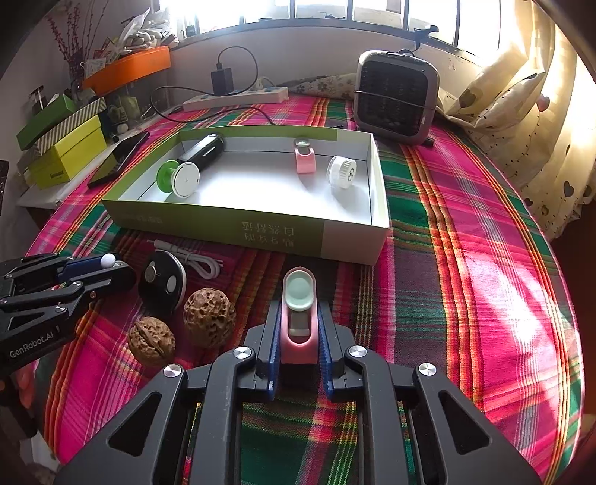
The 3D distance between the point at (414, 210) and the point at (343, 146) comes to 10.2 centimetres.
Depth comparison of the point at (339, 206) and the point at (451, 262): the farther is the point at (339, 206).
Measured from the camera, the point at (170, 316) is 12.5 centimetres away.
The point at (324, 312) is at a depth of 10.8 centimetres.
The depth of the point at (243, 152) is 25.0 centimetres.
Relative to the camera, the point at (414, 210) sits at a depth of 18.5 centimetres.
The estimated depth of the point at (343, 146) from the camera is 22.5 centimetres.
